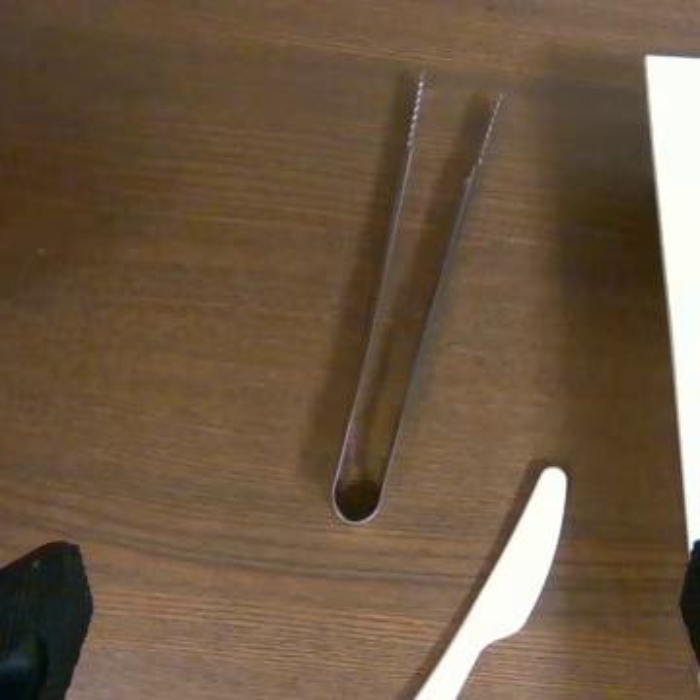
### Lining up with the pale plastic knife — what's the left/right and up/down move for the gripper? Reply in plain English.
Shift 4.9 centimeters to the right and 14.6 centimeters down.

### how much to nudge the hand left or right for the thin metal utensil at (356, 485)
Reply in plain English.
Best guess: 1.5 centimeters to the left.

### Would the thin metal utensil at (356, 485) remain out ahead of the end effector after it moves 10 centimeters forward? Yes or no?
yes

### Does the TCP fall short of the pale plastic knife after 9 centimeters along its heading? Yes or no?
yes

